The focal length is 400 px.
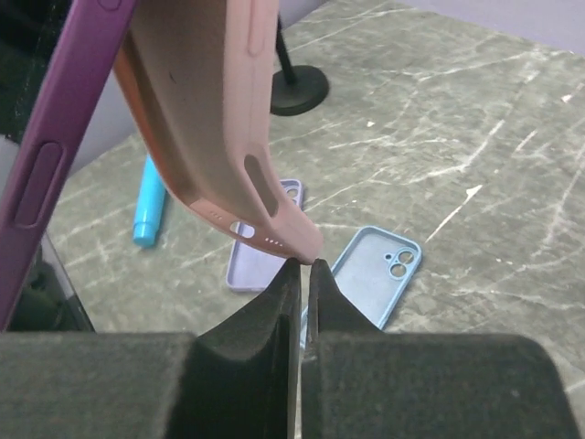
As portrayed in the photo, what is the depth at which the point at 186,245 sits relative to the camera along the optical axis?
0.511 metres

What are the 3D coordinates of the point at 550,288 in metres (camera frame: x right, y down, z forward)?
(0.243, 0.065, 0.353)

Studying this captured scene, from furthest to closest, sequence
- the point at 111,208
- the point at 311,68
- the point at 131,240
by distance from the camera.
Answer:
the point at 311,68 → the point at 111,208 → the point at 131,240

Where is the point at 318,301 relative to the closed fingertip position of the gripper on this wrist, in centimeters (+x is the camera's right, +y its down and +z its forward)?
(0.1, 0.2, -5.1)

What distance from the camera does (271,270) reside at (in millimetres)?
448

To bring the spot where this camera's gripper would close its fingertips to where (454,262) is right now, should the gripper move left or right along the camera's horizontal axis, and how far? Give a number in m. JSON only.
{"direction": "right", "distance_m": 0.161}

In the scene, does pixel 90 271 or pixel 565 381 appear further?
pixel 90 271

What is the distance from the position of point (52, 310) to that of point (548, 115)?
0.643 metres

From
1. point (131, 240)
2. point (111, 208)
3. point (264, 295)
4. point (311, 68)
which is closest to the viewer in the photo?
point (264, 295)

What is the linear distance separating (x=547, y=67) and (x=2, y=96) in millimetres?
607

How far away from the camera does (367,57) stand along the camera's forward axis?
25.28 inches

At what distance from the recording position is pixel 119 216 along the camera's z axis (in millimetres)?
577

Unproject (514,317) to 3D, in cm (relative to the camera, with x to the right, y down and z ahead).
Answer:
(20.4, 9.0, 34.9)

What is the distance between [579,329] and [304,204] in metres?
0.312

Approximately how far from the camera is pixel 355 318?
88 millimetres

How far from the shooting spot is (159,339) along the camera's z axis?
35 millimetres

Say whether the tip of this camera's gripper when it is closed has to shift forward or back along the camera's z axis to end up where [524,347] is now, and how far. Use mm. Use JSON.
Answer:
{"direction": "back", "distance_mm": 117}

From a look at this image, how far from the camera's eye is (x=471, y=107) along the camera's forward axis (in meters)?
0.514

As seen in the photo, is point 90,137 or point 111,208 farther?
point 90,137

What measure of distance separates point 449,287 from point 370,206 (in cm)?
13.3

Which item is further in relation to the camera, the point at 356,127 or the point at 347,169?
the point at 356,127

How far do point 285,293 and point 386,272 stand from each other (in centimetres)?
31.9

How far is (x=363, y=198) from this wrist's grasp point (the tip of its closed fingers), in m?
0.339

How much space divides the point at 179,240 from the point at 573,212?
0.457 m

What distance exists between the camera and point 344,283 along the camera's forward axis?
1.357 ft

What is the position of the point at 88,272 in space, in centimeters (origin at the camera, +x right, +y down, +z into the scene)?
(-26.3, 6.8, 53.1)

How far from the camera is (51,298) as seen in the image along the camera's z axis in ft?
1.621
